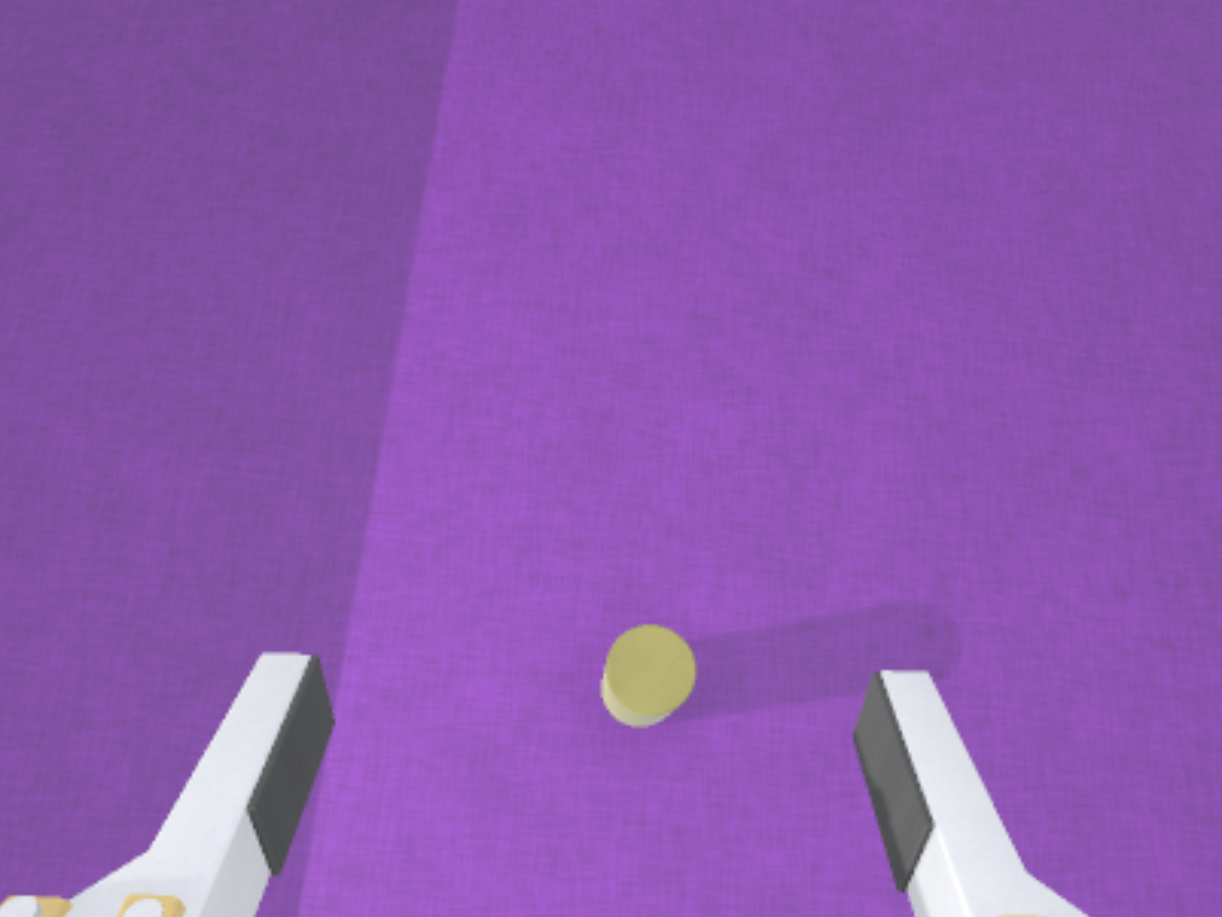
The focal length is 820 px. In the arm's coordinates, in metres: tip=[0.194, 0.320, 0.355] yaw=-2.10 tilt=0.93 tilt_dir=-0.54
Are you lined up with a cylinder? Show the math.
Cylinder: at (647, 674)
Spot straight below the gripper: (585, 753)
Error right in the picture ≈ 0.026 m
Error up in the picture ≈ 0.031 m
Picture right, in the arm's axes = (cos(yaw), sin(yaw)) = (cos(-2.10), sin(-2.10)) = (-0.505, -0.863)
Picture up, in the arm's axes = (-sin(yaw), cos(yaw)) = (0.863, -0.505)
Move = error right × picture right + error up × picture up = 0.026 × (-0.505, -0.863) + 0.031 × (0.863, -0.505) = (0.014, -0.038) m
Goal = tip + move = (0.194, 0.320) + (0.014, -0.038) = (0.208, 0.282) m
Distance to move = √(0.014² + (-0.038)²) = 0.040 m
Lined up (within 0.02 m)? 0.040 ≥ 0.02, so no
